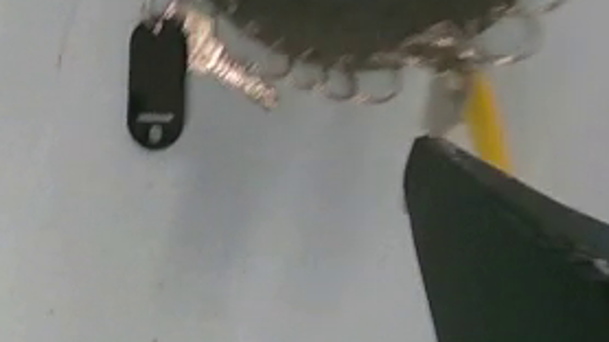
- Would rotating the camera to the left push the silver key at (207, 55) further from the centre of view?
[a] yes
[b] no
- [b]
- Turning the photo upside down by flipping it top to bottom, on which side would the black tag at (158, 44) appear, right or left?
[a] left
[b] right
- [a]
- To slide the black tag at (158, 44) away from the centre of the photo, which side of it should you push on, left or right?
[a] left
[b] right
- [b]
